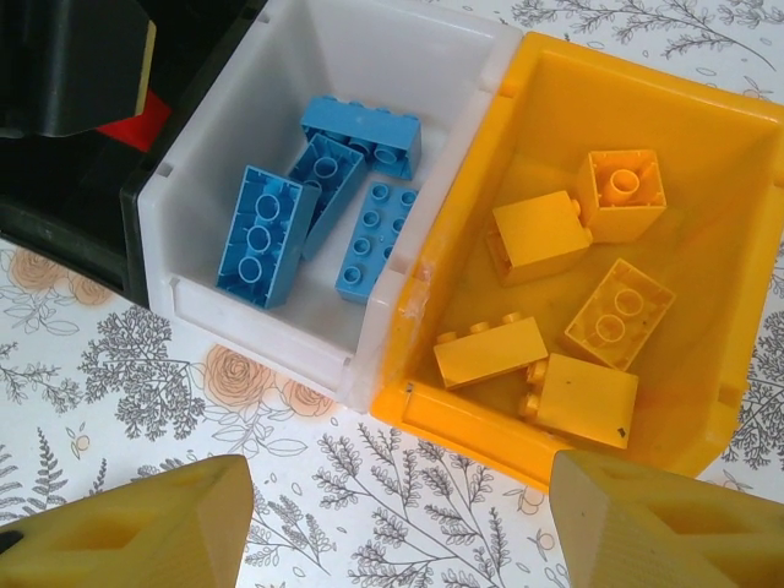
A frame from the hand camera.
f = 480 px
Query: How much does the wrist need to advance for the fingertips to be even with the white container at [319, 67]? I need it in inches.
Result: Looks like 9.1 in.
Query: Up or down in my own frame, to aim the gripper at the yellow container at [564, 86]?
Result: Shift up.
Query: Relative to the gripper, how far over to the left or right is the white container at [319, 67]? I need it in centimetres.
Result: From here, 4.3 cm left.
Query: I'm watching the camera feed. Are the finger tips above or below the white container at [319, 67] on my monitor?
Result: The finger tips appear below the white container at [319, 67] in the photo.
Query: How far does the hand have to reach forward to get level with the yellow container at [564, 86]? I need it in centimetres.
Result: About 16.2 cm along the axis.
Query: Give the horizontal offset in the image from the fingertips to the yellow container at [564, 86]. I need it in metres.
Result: 0.076 m right, more or less.
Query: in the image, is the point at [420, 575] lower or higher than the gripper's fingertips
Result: The point at [420, 575] is lower in the image.
